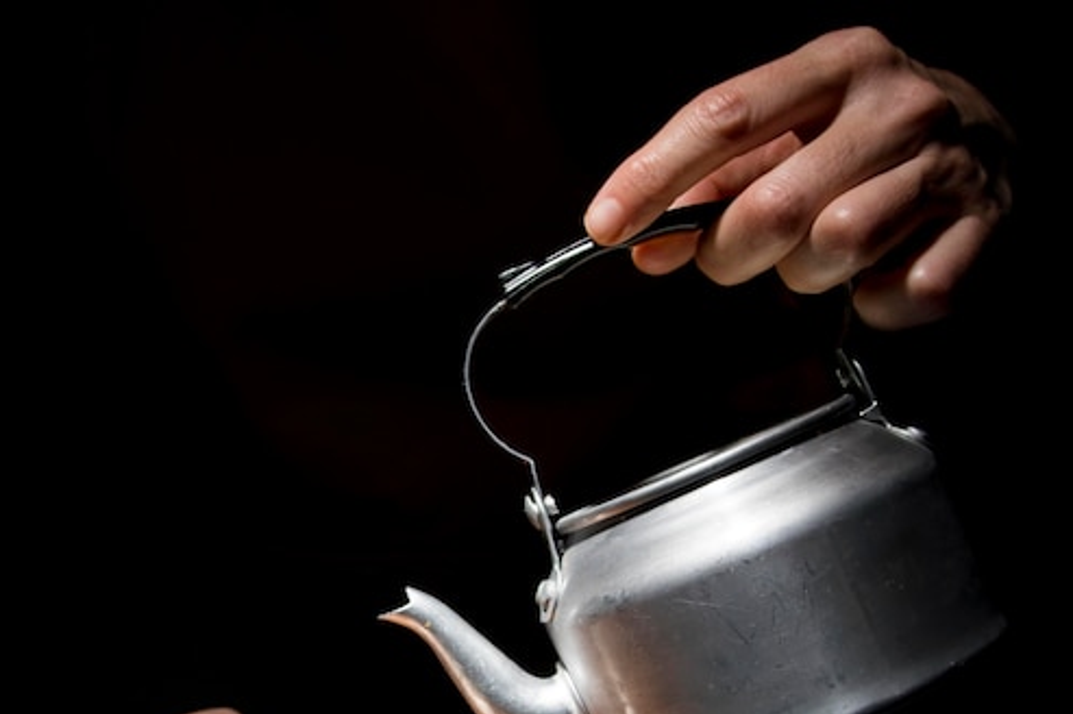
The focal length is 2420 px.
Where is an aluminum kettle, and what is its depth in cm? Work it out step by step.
Pixel: (730, 593)
Edge pixels: (447, 671), (956, 523)
Size in pixels = √((956 − 447)² + (671 − 523)²) = 530 px
True size ≈ 16.1 cm
Depth = focal length × true size ÷ size in pixels = 2420 × 16.1 ÷ 530 = 73.5 cm
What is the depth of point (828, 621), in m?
0.72
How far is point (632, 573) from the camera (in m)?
0.73
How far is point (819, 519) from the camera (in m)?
0.72
